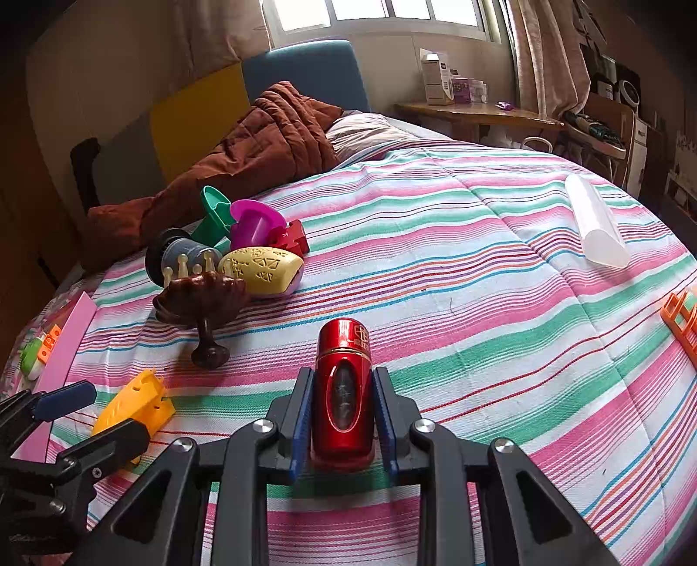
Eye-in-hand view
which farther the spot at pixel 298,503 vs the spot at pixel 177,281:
The spot at pixel 177,281
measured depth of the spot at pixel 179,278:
5.1 inches
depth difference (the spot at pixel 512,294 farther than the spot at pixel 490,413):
1.7 inches
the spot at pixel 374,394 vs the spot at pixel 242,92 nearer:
The spot at pixel 374,394
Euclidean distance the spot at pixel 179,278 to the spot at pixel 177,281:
0.1 inches
